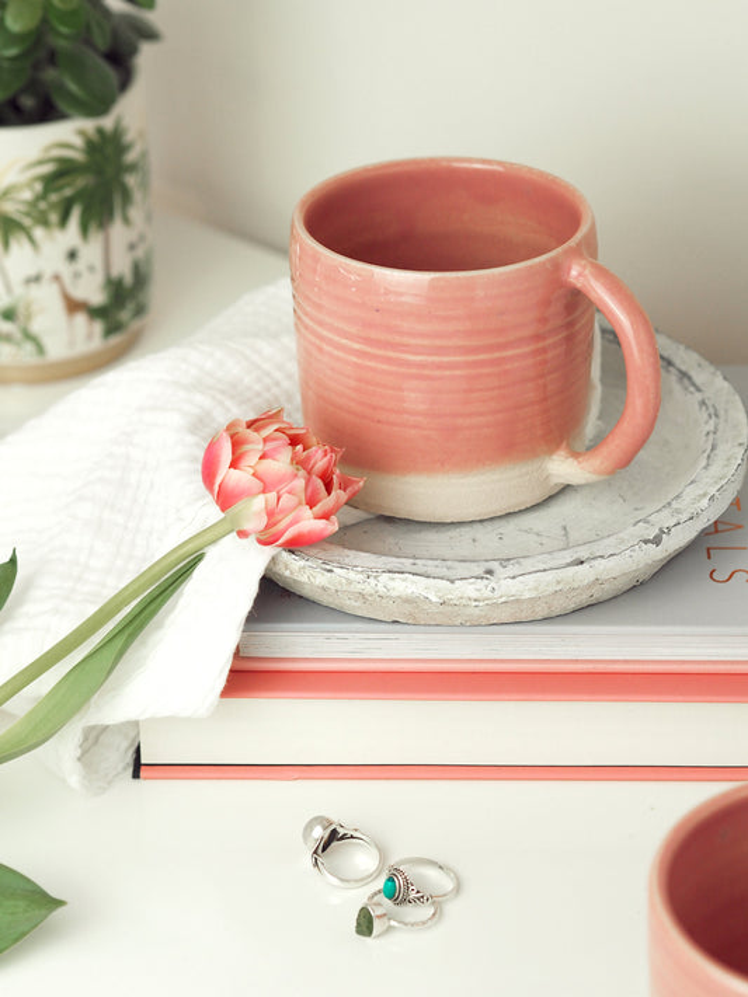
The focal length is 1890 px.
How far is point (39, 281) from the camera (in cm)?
72.7
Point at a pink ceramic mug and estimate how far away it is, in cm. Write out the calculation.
Position in the image: (459, 335)
Edges: (347, 173), (566, 484)
Span in the image = √((566 - 347)² + (484 - 173)²) = 380 px
Real span ≈ 11.1 cm
Distance = focal length × real span / span in the image = 1890 × 11.1 / 380 = 55.2 cm
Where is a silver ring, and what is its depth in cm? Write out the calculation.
Position in the image: (386, 920)
Edges: (357, 919), (438, 916)
Span in the image = √((438 - 357)² + (919 - 916)²) = 81 px
Real span ≈ 2.2 cm
Distance = focal length × real span / span in the image = 1890 × 2.2 / 81 = 51.3 cm
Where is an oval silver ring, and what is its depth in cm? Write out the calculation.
Position in the image: (333, 837)
Edges: (305, 825), (376, 875)
Span in the image = √((376 - 305)² + (875 - 825)²) = 87 px
Real span ≈ 2.5 cm
Distance = focal length × real span / span in the image = 1890 × 2.5 / 87 = 54.3 cm
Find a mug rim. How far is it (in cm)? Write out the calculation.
Position in the image: (445, 161)
Edges: (294, 212), (591, 212)
Span in the image = 591 - 294 = 297 px
Real span ≈ 8.9 cm
Distance = focal length × real span / span in the image = 1890 × 8.9 / 297 = 56.6 cm
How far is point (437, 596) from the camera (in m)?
0.525
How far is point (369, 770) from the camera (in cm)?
55.7
